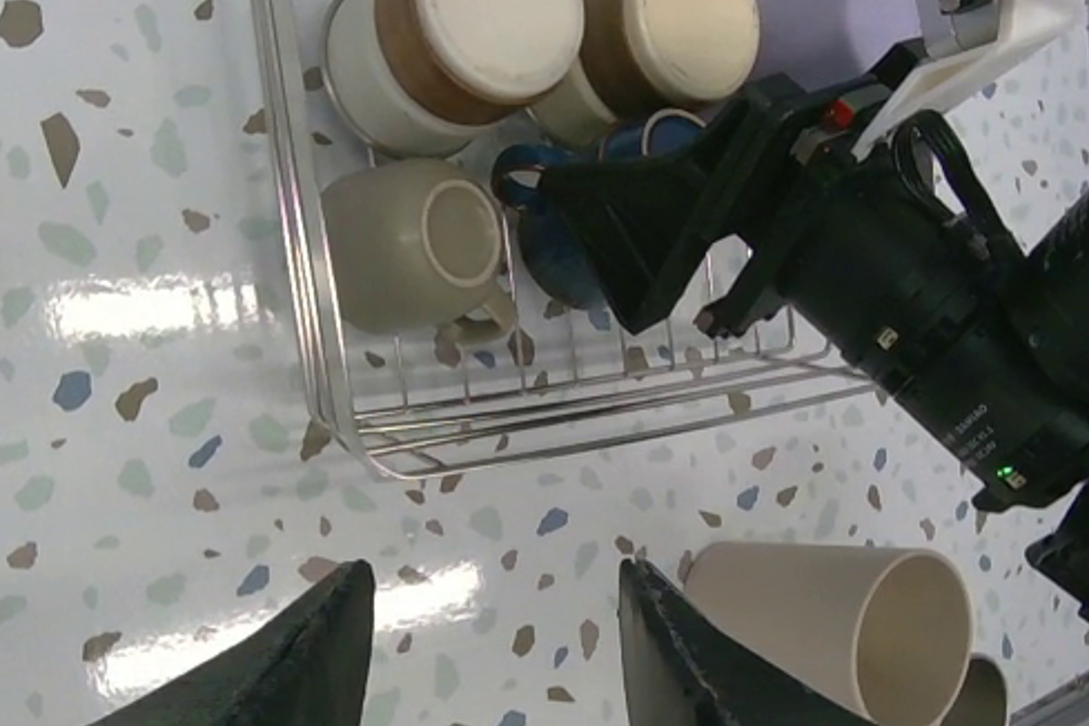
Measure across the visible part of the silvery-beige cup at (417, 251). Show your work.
Physical span ≈ 6.1 cm
Opposite edges: (408, 161), (426, 327)
Apparent span = √((426 - 408)² + (327 - 161)²) = 167 px
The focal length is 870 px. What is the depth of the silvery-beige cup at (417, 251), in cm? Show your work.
Distance = focal length · physical span / apparent span = 870 · 6.1 / 167 = 31.8 cm
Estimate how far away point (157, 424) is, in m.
0.342
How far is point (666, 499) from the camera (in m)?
0.479
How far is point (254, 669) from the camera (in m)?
0.096
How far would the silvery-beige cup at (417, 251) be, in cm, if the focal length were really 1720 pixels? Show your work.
Distance = focal length · physical span / apparent span = 1720 · 6.1 / 167 = 62.8 cm
